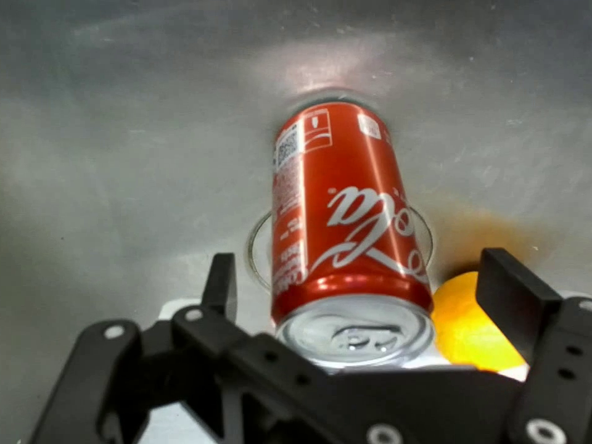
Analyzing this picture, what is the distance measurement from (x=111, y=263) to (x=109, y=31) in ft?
0.468

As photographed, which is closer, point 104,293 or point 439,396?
point 439,396

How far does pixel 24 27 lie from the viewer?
17.3cm

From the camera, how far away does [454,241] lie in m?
0.265

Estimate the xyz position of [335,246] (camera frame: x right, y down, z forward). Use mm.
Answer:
(13, 8, 151)

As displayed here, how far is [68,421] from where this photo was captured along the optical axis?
80mm

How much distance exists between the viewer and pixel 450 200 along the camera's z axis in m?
0.243

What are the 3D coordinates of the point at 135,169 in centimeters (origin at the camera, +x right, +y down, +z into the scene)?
(-8.2, -2.7, 22.7)

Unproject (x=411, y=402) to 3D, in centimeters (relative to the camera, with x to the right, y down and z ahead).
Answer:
(2.2, 3.5, 8.8)

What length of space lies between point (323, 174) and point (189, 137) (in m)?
0.078

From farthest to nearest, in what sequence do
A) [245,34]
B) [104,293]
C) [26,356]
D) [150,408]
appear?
[104,293] > [26,356] > [245,34] > [150,408]

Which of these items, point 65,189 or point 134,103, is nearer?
point 134,103

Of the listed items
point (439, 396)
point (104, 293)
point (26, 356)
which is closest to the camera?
point (439, 396)

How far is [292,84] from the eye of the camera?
0.645ft

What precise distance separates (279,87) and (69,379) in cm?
14.6

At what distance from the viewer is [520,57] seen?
19.0 centimetres

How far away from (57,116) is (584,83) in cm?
23.1

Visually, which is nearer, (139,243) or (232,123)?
(232,123)

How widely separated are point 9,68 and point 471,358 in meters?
0.275

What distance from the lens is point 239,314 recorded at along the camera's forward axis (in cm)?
31.0

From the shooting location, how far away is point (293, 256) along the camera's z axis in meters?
0.158

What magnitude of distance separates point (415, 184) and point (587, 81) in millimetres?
83

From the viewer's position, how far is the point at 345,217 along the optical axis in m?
0.158
